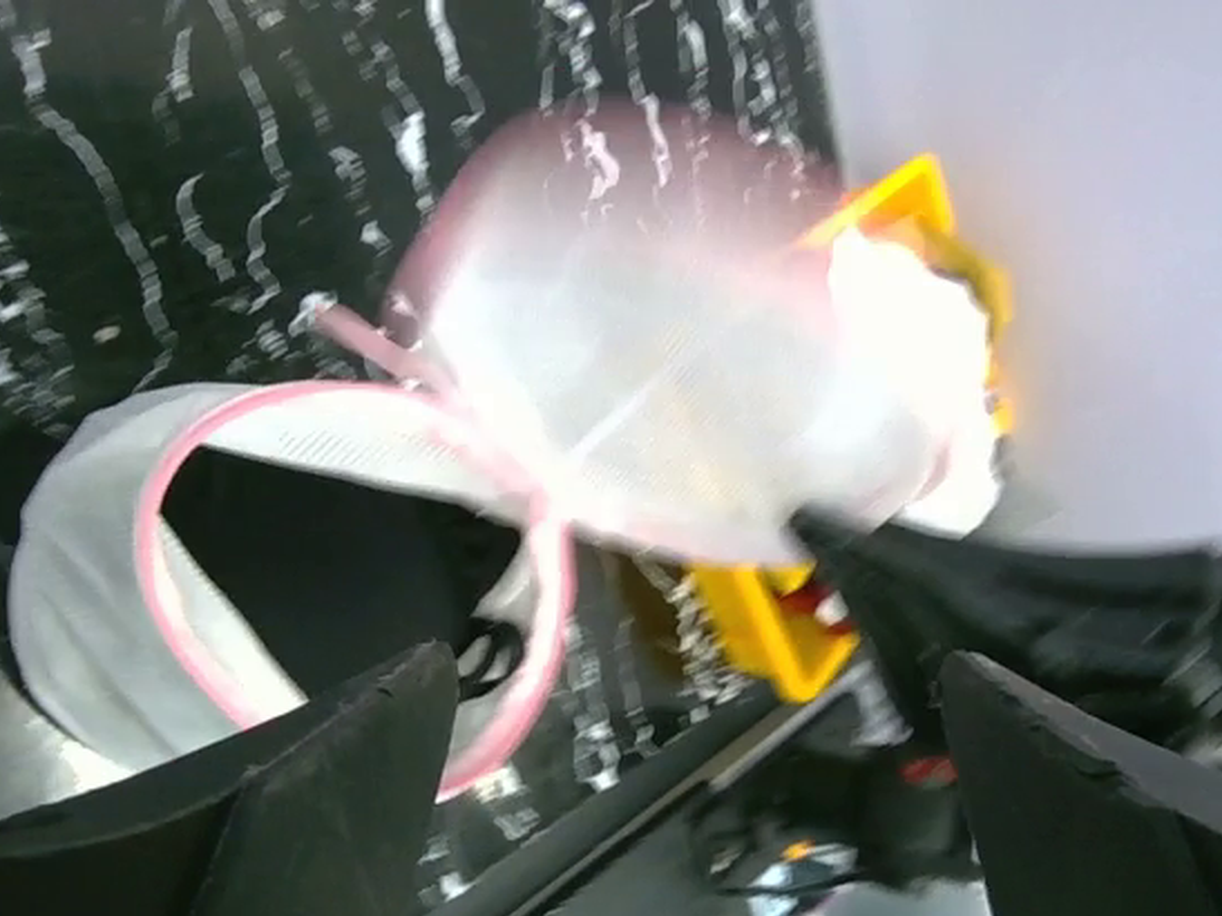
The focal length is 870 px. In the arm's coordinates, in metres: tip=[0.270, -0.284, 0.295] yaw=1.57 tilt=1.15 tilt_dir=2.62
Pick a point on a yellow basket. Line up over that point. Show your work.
Yellow basket: at (776, 642)
Where the gripper would land: (160, 609)
Gap right in the image ≈ 0.309 m
Gap up in the image ≈ -0.021 m
Image right, in the arm's axes = (cos(yaw), sin(yaw)) = (cos(1.57), sin(1.57)) = (0.001, 1.000)
Image up, in the arm's axes = (-sin(yaw), cos(yaw)) = (-1.000, 0.001)
Move = gap right * image right + gap up * image up = 0.309 * (0.001, 1.000) + (-0.021) * (-1.000, 0.001) = (0.021, 0.309) m
Target = tip + move = (0.270, -0.284) + (0.021, 0.309) = (0.291, 0.025) m
Length of the move = sqrt(0.021^2 + 0.309^2) = 0.310 m
Lined up before the move (within 0.02 m)? 0.310 >= 0.02, so no
